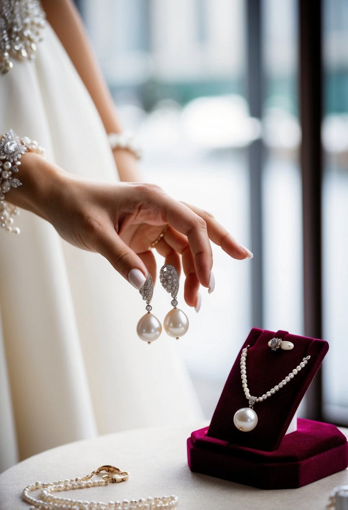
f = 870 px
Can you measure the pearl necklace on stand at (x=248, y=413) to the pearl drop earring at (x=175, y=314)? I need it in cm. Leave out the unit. 10.4
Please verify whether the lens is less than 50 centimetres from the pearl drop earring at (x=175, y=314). No.
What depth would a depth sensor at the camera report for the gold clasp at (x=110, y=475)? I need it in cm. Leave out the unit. 73.8
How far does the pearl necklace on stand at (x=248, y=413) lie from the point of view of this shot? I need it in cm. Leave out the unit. 69.9
